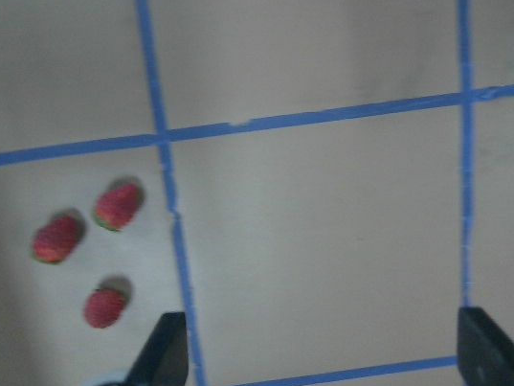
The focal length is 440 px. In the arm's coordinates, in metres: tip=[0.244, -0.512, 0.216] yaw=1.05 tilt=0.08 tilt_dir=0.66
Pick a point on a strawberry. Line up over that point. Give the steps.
Strawberry: at (117, 206)
Spot straight below the gripper: (284, 197)
Error right in the image ≈ -0.127 m
Error up in the image ≈ 0.002 m
Image right, in the arm's axes = (cos(yaw), sin(yaw)) = (cos(1.05), sin(1.05)) = (0.498, 0.867)
Image up, in the arm's axes = (-sin(yaw), cos(yaw)) = (-0.867, 0.498)
Move = error right · image right + error up · image up = -0.127 · (0.498, 0.867) + 0.002 · (-0.867, 0.498) = (-0.065, -0.109) m
New position = tip + move = (0.244, -0.512) + (-0.065, -0.109) = (0.179, -0.621) m
Distance to move = √((-0.065)² + (-0.109)²) = 0.127 m
Lined up already (within 0.02 m)? 0.127 ≥ 0.02, so no
